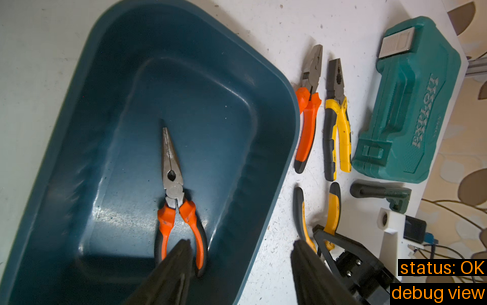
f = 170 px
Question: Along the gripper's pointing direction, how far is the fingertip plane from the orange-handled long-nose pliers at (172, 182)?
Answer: 7.7 centimeters

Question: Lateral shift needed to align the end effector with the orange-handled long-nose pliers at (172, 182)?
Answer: Left 7.1 centimeters

